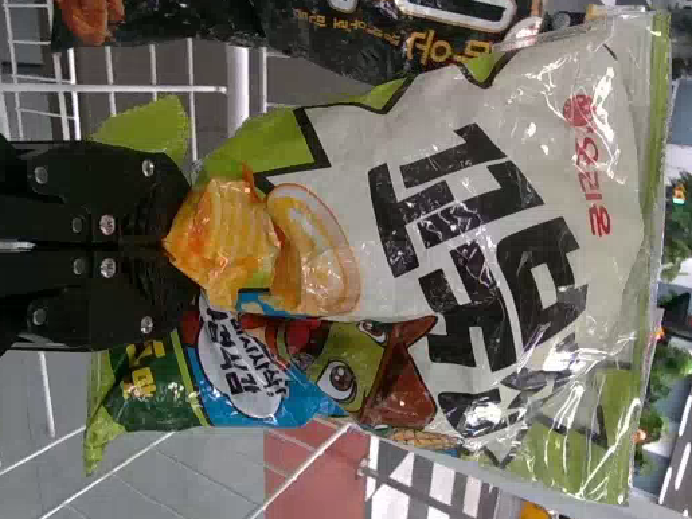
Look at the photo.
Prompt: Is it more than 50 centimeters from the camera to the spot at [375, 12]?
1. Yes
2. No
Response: 2

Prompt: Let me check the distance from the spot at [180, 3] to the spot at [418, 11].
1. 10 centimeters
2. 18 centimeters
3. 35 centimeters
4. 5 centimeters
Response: 1

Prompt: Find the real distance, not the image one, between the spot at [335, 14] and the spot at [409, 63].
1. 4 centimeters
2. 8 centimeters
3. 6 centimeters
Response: 1

